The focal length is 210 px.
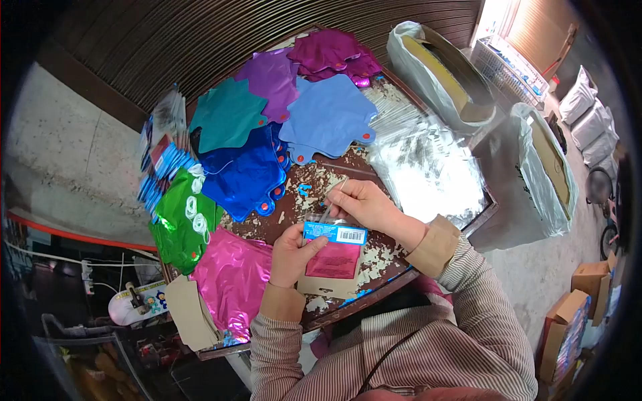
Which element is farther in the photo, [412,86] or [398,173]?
[412,86]

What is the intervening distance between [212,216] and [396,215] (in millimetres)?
427

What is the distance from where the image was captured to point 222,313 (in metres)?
0.39

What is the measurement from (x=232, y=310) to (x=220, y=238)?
0.561 feet

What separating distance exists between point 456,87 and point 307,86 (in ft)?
1.73

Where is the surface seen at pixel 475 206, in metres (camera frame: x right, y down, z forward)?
(0.338, 0.014, 0.342)

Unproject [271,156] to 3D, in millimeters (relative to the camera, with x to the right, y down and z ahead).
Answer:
(-104, -100, 462)

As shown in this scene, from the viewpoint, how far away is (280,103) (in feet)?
1.64

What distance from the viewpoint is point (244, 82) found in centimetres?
56.7

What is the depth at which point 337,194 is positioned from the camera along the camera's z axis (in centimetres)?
33.1

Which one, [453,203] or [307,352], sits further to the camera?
[307,352]

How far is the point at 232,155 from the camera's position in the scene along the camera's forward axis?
1.609 feet

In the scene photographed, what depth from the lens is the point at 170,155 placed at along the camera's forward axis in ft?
1.61

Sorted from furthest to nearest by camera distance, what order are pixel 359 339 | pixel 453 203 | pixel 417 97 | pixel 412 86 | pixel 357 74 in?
pixel 412 86, pixel 357 74, pixel 417 97, pixel 453 203, pixel 359 339

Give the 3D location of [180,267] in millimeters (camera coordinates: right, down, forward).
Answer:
(-379, 190, 461)

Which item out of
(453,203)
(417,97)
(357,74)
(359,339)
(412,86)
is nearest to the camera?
(359,339)

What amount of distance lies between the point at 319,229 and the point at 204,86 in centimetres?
72.7

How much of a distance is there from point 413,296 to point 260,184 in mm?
459

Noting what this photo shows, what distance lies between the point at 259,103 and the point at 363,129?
300mm

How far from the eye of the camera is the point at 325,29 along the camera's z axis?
22.02 inches

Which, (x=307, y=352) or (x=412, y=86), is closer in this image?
(x=307, y=352)

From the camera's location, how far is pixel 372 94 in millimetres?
462

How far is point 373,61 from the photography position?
47.8 centimetres
